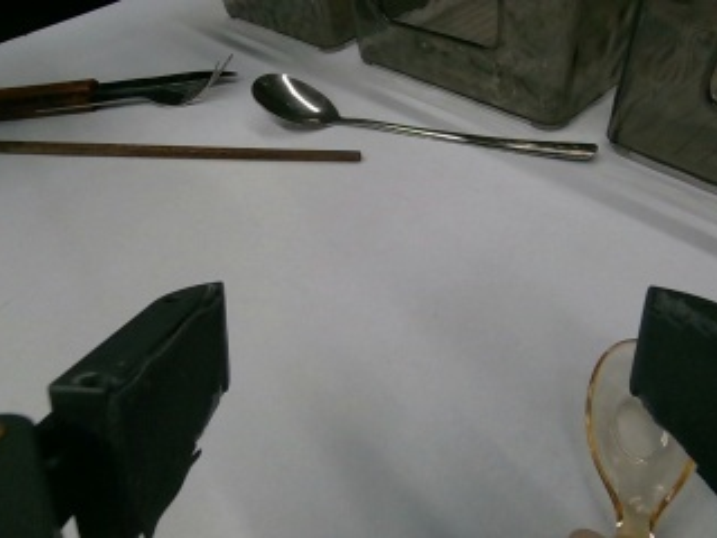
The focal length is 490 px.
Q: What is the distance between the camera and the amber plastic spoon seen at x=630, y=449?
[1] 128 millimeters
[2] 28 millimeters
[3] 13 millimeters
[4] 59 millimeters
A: 1
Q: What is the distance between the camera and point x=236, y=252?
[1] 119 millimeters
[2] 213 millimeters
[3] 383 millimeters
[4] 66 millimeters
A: 2
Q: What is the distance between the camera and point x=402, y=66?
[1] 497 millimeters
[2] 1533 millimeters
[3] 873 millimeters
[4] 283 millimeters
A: 4
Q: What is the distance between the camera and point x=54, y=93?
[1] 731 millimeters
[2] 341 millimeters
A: 2
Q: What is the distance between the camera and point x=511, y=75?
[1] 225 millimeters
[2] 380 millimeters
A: 1
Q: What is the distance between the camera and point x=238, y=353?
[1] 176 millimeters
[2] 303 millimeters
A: 1
